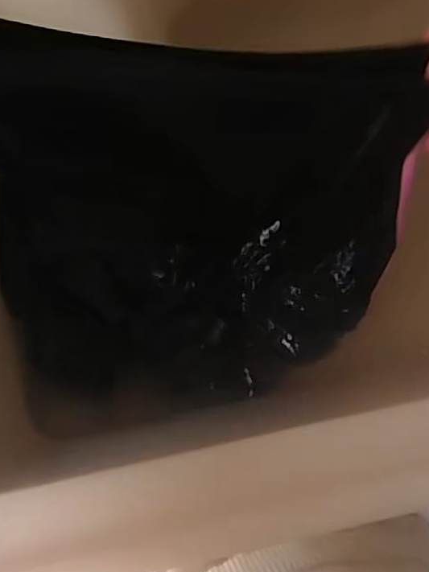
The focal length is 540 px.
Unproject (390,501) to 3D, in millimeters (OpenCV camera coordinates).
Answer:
(107, 130, 332)

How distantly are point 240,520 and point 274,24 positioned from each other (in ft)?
1.57

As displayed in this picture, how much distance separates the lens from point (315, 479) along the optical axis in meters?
0.34

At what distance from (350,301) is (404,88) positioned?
0.598 feet

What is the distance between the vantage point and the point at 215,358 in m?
0.48

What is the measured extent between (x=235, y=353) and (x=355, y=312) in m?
0.11

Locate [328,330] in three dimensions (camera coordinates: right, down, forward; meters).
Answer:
(0.103, 0.039, 0.486)

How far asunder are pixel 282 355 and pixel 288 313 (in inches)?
1.50

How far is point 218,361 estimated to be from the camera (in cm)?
47.7

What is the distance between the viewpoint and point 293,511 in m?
0.34

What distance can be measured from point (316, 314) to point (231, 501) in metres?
0.20

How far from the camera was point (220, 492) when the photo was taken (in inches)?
13.19

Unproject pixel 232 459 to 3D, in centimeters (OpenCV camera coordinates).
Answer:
(1.1, 10.8, 34.1)

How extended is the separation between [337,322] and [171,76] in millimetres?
263

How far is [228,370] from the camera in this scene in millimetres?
476

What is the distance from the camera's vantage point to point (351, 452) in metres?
0.34

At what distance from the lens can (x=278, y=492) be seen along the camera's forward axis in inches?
13.39

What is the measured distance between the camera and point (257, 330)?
1.574 feet
